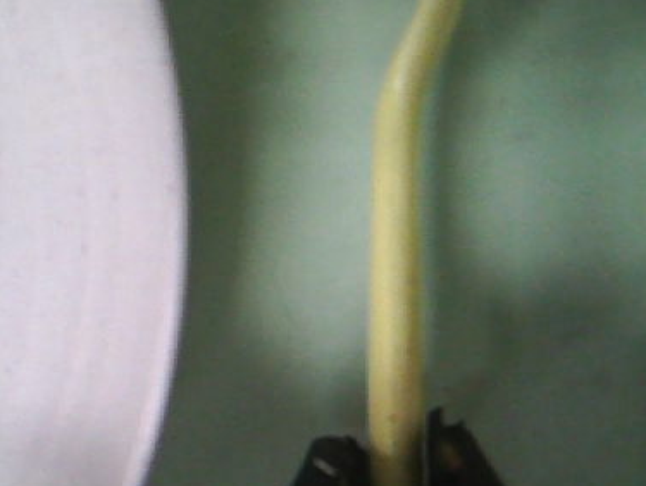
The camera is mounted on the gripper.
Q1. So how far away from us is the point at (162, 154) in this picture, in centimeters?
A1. Roughly 11.5 cm from the viewpoint.

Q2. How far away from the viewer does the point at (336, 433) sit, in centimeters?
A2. I'd say 14.0 cm.

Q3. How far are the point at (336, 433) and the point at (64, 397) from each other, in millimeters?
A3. That's roughly 43 mm.

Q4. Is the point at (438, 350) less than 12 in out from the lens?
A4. yes

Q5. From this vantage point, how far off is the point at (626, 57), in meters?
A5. 0.134 m, roughly.

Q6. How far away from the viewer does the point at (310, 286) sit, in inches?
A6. 5.5 in, roughly.

